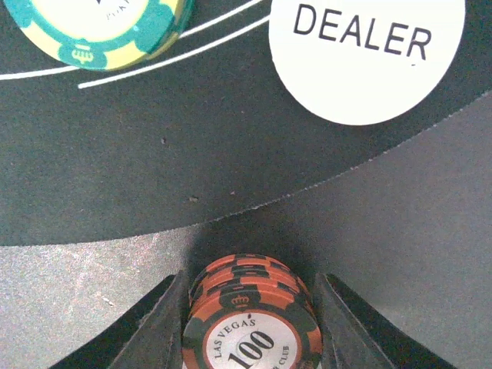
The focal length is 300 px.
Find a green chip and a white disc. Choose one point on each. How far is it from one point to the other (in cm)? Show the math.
Green chip: pixel (101, 31), depth ≈ 6.5 cm
White disc: pixel (368, 54), depth ≈ 7.5 cm
Offset in the image plane ≈ 6.3 cm
Depth offset = 7.5 − 6.5 = 1.0 cm
Total distance = √(offset in the image plane² + depth offset²) = √(6.3² + 1.0²) = 6.4 cm
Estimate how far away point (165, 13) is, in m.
0.064
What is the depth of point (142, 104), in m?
0.083
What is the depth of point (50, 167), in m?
0.088
